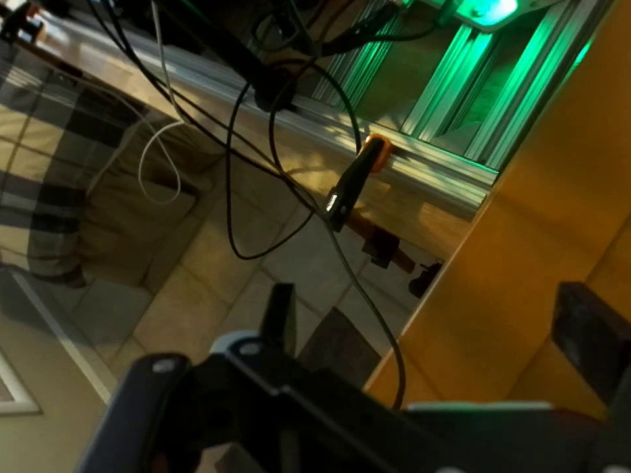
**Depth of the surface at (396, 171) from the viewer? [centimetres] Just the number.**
46.9

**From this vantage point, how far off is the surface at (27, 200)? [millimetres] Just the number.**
1232

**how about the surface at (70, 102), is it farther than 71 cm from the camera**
Yes

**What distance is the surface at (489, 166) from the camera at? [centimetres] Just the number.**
42.3

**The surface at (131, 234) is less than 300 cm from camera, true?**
Yes

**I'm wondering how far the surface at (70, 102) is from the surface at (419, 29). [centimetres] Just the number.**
97.8

